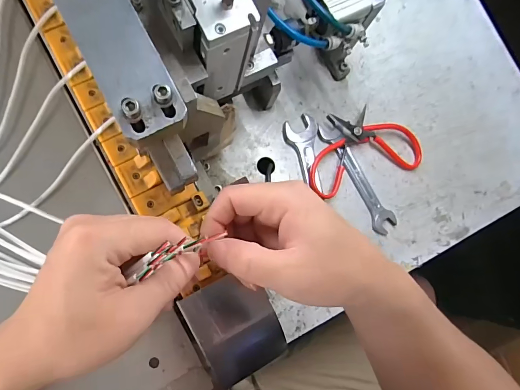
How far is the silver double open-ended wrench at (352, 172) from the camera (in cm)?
42.9
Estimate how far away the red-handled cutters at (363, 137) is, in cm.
43.1
